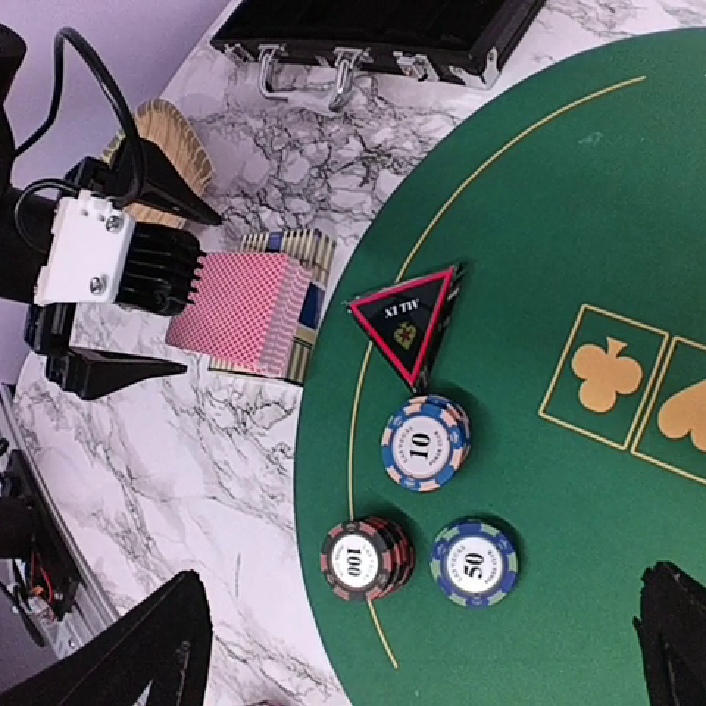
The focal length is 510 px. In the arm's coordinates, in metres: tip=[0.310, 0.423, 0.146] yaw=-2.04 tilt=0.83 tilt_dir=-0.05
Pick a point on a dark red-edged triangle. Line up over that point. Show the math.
Dark red-edged triangle: at (408, 312)
Spot straight below the gripper: (547, 543)
Gap right in the image ≈ -0.061 m
Gap up in the image ≈ 0.112 m
Image right, in the arm's axes = (cos(yaw), sin(yaw)) = (cos(-2.04), sin(-2.04)) = (-0.452, -0.892)
Image up, in the arm's axes = (-sin(yaw), cos(yaw)) = (0.892, -0.452)
Move = gap right · image right + gap up · image up = -0.061 · (-0.452, -0.892) + 0.112 · (0.892, -0.452) = (0.127, 0.004) m
Target = tip + move = (0.310, 0.423) + (0.127, 0.004) = (0.437, 0.427) m
Length of the move = √(0.127² + 0.004²) = 0.127 m
Lined up to begin with (within 0.02 m)? 0.127 ≥ 0.02, so no
